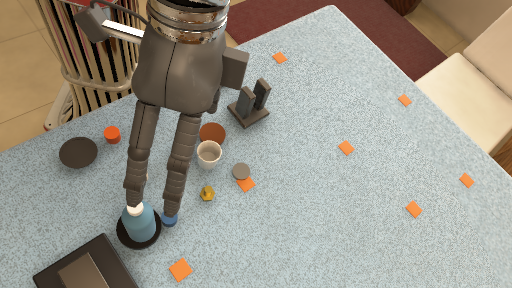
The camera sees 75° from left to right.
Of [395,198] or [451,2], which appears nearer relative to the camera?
[395,198]

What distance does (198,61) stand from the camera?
25.3 centimetres

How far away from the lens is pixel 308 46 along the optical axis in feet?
3.543

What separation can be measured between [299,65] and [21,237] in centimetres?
81.9

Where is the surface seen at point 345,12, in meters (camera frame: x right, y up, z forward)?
(0.634, 0.932, 2.388)

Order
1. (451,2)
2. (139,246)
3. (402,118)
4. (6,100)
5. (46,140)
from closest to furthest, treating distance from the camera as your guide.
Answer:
(139,246) → (46,140) → (402,118) → (6,100) → (451,2)

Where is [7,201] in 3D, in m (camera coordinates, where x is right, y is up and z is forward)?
(-0.506, -0.117, 0.686)

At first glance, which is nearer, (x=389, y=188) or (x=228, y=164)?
(x=228, y=164)

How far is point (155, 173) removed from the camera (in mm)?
780

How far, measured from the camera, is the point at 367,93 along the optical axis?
104.2 centimetres

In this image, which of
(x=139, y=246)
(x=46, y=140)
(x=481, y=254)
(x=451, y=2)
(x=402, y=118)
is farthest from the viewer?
(x=451, y=2)

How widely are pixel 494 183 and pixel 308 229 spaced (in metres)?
0.611

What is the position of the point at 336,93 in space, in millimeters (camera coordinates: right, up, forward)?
(242, 152, 1014)

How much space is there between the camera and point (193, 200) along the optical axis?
77.0cm

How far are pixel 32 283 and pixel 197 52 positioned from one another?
62.9cm

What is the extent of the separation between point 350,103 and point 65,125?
765 millimetres

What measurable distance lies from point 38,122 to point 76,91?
63.2cm

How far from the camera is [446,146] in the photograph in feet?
3.322

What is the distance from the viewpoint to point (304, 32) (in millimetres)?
1106

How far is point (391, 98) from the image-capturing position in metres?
1.054

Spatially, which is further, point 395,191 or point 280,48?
point 280,48

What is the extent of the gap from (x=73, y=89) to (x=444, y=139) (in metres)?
1.182

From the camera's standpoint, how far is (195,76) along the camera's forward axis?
25.6 centimetres
